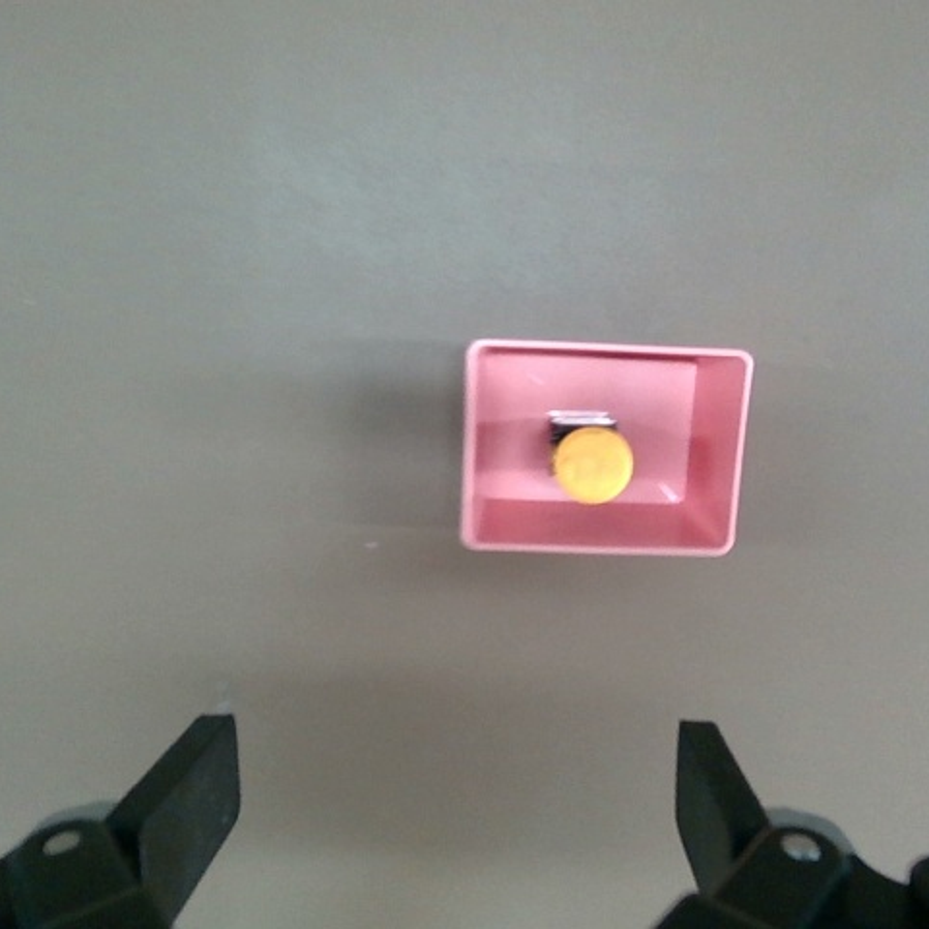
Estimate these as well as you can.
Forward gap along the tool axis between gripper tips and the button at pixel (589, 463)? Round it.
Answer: 22 cm.
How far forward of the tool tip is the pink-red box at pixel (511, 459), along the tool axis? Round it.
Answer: 30 cm.
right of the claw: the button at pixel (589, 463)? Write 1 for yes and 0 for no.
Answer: 1
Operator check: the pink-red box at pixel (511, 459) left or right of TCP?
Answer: Right.
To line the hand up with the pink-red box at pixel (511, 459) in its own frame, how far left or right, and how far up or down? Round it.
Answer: Right by 1 cm and up by 3 cm.
